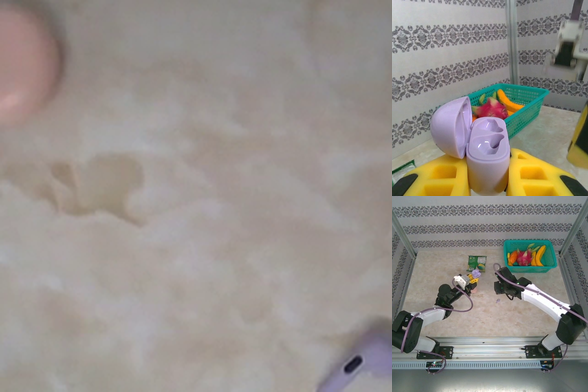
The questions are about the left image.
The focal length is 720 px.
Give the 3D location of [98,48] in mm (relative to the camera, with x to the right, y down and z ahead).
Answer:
(-39, -60, 297)

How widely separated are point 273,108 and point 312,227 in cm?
4.8

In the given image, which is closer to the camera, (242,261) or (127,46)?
(242,261)

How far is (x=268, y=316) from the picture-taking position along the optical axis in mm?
263

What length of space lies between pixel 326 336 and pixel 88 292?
0.092m

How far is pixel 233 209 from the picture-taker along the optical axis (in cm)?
27.2

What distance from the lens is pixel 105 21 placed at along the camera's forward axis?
0.298 meters

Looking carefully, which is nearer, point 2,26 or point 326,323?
point 326,323

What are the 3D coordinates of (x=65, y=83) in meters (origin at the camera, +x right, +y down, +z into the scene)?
(-0.053, -0.046, 0.299)

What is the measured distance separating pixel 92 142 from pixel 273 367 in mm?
112

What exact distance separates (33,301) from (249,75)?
0.397ft

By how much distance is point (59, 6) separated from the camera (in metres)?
0.305

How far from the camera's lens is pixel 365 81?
0.266 meters

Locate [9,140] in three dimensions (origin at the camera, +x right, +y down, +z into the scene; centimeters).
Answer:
(-7.5, -2.3, 30.2)

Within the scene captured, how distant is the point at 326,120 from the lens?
0.268 metres

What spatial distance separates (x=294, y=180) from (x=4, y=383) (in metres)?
0.135

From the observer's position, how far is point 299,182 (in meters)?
0.267

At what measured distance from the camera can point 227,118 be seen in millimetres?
278

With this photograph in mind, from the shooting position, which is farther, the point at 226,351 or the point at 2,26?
the point at 2,26

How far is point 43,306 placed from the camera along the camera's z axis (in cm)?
28.7

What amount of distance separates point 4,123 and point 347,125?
0.442 feet
